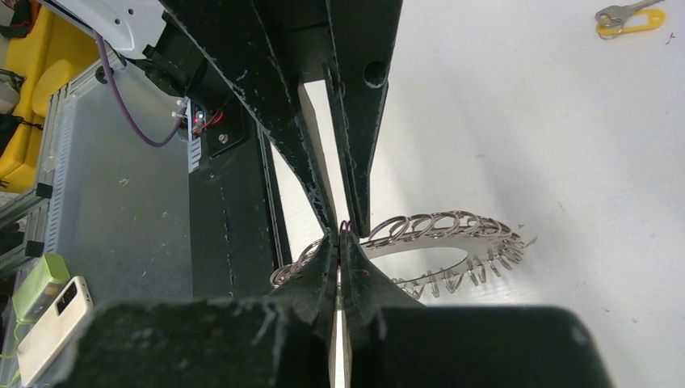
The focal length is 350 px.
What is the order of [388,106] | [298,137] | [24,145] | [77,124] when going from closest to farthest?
1. [298,137]
2. [388,106]
3. [77,124]
4. [24,145]

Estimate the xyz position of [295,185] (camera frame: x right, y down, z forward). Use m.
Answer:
(-0.059, -0.014, 0.428)

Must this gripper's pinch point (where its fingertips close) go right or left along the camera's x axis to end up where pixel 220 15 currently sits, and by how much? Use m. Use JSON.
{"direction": "left", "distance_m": 0.031}

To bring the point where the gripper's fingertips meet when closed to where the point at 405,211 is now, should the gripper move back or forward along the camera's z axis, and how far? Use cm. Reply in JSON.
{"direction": "forward", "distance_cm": 20.6}

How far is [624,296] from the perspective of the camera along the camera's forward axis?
25.9cm

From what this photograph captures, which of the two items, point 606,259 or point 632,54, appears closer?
point 606,259

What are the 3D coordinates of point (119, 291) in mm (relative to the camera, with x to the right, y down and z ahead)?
(-334, 141, 516)

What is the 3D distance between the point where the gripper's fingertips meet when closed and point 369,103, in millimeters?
59

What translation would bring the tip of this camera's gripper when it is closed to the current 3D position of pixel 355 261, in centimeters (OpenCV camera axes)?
(0.5, 0.2, -4.4)

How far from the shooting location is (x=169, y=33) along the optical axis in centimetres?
44.9

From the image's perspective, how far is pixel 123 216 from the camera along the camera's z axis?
22.38 inches

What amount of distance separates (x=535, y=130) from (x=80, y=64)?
9.165 feet

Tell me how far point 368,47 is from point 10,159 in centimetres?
248.3

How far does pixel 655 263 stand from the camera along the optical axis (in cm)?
25.7

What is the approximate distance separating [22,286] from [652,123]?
2.886ft

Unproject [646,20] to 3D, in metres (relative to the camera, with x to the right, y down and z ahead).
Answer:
(0.272, -0.158, 0.310)

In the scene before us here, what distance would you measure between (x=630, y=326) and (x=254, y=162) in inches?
16.49

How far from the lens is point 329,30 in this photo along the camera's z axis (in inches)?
4.04

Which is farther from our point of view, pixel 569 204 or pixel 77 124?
pixel 77 124

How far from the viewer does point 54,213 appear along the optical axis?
2.196 feet

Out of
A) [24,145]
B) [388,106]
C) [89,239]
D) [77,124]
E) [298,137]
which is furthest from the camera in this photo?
[24,145]

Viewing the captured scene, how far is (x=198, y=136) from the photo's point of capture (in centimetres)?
54.1

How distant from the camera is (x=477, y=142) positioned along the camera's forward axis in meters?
0.34

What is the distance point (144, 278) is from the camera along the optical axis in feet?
1.64

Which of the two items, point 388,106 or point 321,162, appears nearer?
point 321,162

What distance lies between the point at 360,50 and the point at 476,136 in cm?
27.4

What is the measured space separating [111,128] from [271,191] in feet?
1.45
